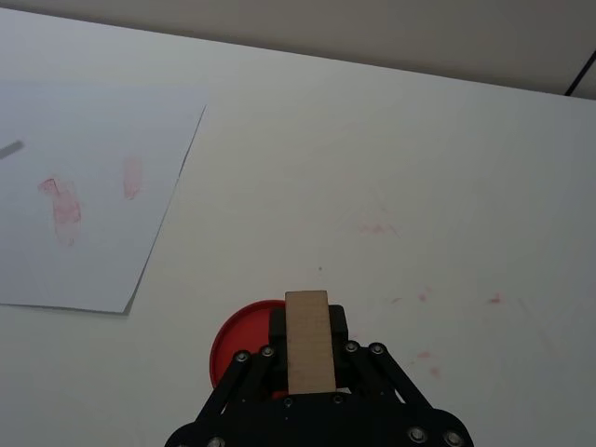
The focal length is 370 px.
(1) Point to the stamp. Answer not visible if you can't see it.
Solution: (309, 341)
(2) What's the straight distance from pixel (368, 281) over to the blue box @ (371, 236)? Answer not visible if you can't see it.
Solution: not visible
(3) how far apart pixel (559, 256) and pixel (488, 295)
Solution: ~2.5 in.
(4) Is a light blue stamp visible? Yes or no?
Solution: No.
